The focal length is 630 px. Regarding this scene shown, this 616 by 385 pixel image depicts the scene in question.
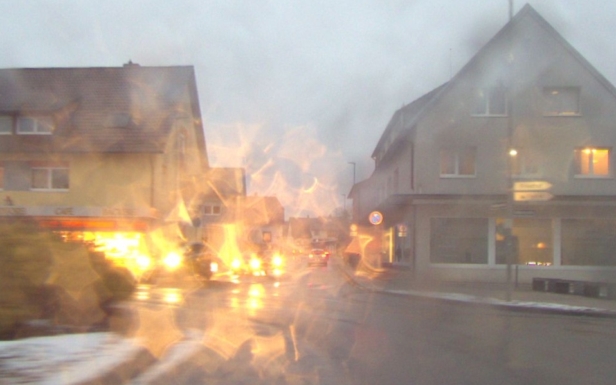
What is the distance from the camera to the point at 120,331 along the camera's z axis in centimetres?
776

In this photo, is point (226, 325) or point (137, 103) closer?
point (226, 325)

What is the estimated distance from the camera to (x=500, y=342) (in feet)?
31.4

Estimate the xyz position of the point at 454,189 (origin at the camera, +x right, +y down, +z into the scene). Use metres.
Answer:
(6.91, -0.07, 30.48)

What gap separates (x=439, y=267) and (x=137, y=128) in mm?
16722

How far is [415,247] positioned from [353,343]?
2207cm

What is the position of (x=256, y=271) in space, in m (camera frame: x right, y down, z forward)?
(-2.47, 3.60, 29.67)

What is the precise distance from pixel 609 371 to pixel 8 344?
22.2 feet

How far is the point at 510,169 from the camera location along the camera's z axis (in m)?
17.6

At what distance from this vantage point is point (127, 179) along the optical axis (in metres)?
32.0

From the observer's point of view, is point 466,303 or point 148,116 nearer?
point 466,303

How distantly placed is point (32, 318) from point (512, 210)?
1360cm

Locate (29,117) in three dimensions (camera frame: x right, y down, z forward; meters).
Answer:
(-14.73, -3.83, 33.10)

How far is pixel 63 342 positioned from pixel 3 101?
100 feet

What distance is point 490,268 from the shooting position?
30.3 m

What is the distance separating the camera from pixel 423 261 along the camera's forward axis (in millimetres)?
30542

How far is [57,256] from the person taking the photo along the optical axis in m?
8.25

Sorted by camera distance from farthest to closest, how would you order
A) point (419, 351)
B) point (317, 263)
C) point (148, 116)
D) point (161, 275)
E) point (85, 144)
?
point (317, 263), point (148, 116), point (85, 144), point (161, 275), point (419, 351)

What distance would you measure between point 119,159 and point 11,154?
5.76 metres

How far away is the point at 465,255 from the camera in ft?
100

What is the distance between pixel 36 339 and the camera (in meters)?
6.74

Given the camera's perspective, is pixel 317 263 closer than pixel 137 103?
No

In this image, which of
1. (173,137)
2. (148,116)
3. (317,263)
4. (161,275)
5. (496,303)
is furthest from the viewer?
(317,263)
